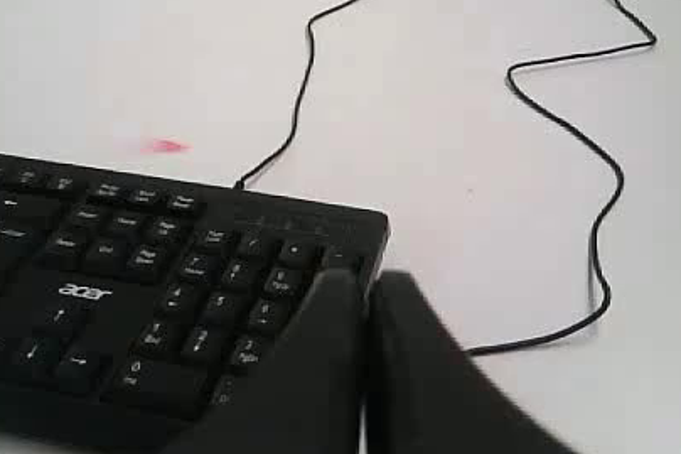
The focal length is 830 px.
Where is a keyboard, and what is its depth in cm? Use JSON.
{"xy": [64, 302], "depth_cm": 32.6}
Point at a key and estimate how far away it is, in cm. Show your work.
Location: (155, 385)
Endpoints: (117, 376), (201, 395)
Size in the image = √((201 − 117)² + (395 − 376)²) = 86 px
Actual size ≈ 3.2 cm
Distance from the camera = focal length × actual size ÷ size in the image = 830 × 3.2 ÷ 86 = 30.9 cm
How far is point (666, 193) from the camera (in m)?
0.436
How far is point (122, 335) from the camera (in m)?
0.314
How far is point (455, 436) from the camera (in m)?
0.072
